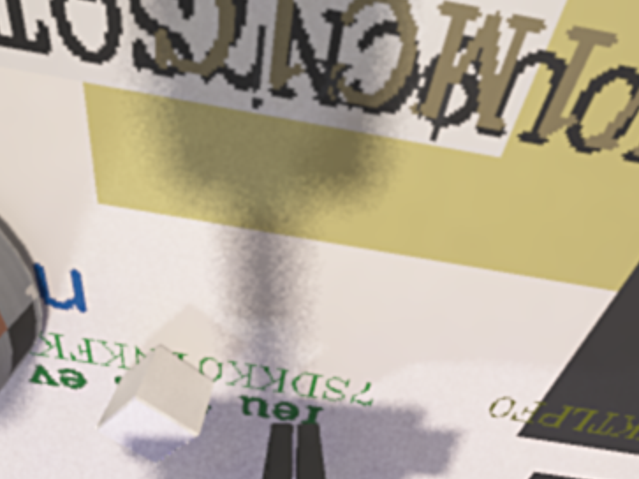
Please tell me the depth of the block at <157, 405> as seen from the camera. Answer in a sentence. The block at <157, 405> is at a depth of 11.2 cm.
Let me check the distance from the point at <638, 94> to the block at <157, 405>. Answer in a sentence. Going straight from the point at <638, 94> to the block at <157, 405> covers 12.5 cm.
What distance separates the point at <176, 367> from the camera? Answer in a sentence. The point at <176, 367> lies at roughly 12.5 cm from the camera.
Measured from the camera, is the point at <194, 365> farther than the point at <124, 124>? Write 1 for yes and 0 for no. 1
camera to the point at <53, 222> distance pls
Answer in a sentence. The point at <53, 222> has a depth from the camera of 10.9 cm.
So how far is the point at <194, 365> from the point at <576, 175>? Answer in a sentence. The direct distance between the point at <194, 365> and the point at <576, 175> works out to 10.8 cm.
